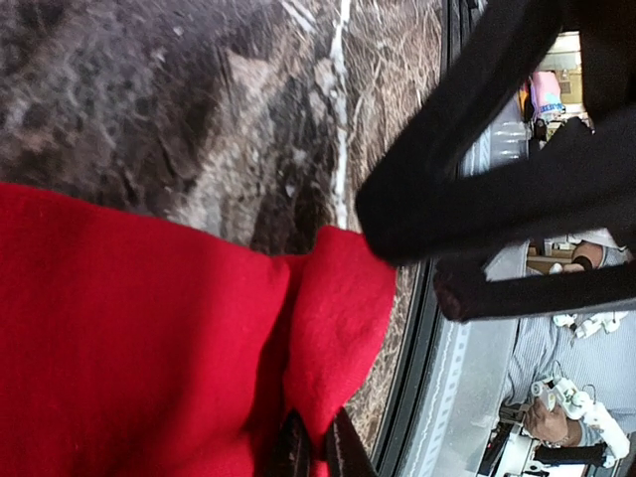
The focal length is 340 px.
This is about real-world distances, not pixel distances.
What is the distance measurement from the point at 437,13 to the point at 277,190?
8.45 inches

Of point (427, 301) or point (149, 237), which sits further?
point (427, 301)

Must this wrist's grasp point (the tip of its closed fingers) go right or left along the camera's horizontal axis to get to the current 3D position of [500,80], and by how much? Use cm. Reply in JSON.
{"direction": "right", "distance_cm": 3.0}

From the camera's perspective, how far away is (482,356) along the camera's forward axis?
0.310 metres

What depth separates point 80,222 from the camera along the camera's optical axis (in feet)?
0.172

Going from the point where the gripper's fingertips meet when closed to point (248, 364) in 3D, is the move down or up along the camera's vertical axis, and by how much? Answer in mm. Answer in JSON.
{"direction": "up", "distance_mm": 20}

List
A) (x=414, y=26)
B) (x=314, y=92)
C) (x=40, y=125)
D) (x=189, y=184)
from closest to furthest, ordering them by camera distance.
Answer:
(x=40, y=125) < (x=189, y=184) < (x=314, y=92) < (x=414, y=26)

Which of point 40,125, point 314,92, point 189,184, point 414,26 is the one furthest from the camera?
point 414,26

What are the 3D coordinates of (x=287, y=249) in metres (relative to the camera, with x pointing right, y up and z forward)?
(-0.007, -0.003, 0.102)

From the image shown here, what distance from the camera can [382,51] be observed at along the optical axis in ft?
0.462

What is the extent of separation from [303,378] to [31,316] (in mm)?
62

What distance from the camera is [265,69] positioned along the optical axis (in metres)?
0.091

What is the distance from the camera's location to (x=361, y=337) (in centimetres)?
8.5

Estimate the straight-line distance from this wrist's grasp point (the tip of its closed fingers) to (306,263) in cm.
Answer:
4.6

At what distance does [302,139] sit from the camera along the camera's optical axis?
4.10 inches

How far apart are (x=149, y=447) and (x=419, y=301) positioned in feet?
0.506

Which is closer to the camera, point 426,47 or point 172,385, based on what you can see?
point 172,385

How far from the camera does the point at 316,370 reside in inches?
3.11

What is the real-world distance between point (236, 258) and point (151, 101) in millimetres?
42

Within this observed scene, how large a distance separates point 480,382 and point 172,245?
367 mm

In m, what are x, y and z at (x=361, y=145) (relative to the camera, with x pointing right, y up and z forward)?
(0.020, 0.037, 0.129)

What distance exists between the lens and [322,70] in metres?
0.110

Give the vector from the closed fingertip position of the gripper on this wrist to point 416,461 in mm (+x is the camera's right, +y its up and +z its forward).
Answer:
(73, -103, 106)

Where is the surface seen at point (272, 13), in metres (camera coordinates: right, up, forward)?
(-0.012, 0.071, 0.091)

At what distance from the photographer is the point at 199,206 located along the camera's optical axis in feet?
0.258

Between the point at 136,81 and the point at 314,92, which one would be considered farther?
the point at 314,92

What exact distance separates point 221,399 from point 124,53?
8.4cm
